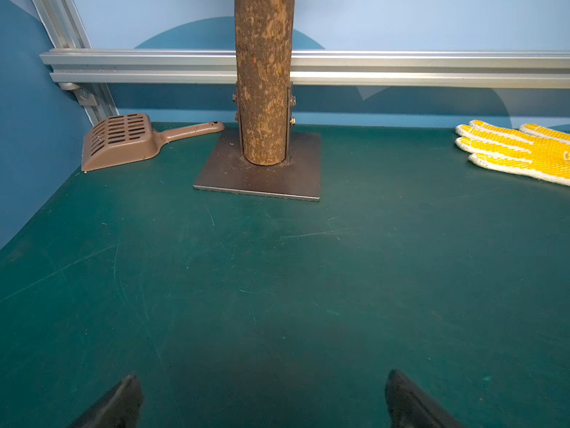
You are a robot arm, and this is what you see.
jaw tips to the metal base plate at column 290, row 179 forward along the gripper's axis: 0.211 m
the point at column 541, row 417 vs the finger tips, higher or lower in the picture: lower
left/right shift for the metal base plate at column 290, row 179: right by 0.030 m
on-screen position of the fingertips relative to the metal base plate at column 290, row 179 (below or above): below
